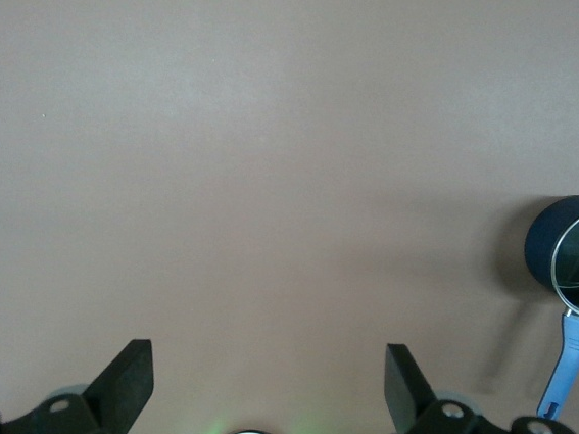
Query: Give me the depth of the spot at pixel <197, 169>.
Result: Around 63.1 cm.
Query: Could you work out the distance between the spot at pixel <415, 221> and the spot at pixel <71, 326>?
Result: Just about 61.9 cm.
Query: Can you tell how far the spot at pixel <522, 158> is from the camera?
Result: The camera is 59.7 cm from the spot at pixel <522, 158>.
